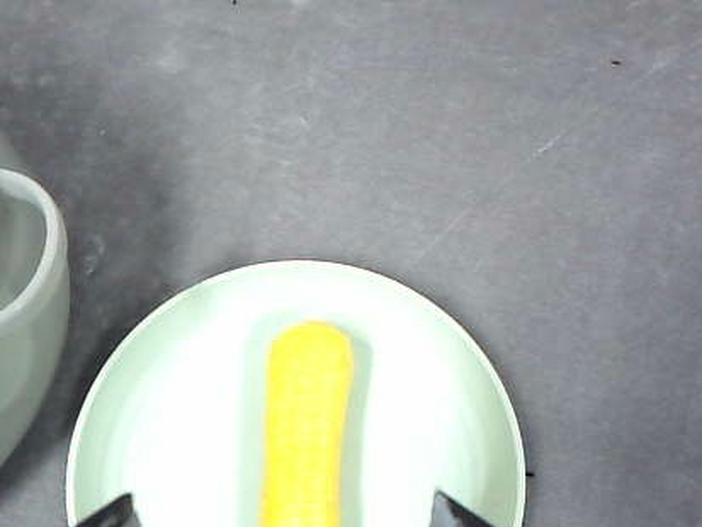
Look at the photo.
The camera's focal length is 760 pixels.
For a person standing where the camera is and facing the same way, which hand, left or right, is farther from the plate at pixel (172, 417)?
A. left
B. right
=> B. right
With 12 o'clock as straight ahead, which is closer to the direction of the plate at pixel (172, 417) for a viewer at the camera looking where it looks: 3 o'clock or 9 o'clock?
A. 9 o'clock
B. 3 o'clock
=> A. 9 o'clock
